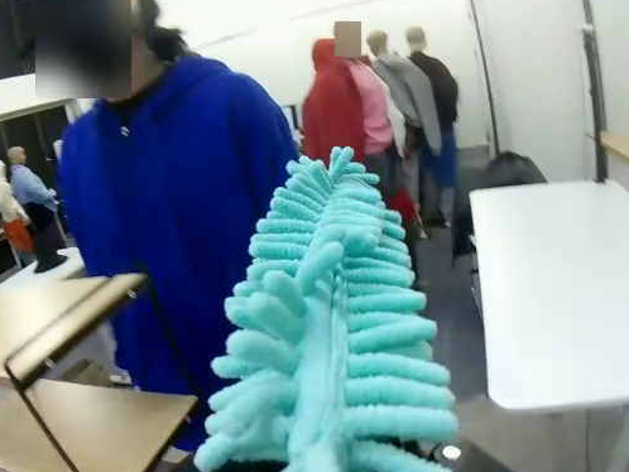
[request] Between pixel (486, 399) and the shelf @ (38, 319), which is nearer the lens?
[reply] shelf @ (38, 319)
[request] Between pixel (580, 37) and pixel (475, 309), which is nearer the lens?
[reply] pixel (475, 309)
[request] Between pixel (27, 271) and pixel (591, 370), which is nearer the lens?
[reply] pixel (591, 370)
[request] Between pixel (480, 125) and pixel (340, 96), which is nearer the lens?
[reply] pixel (340, 96)
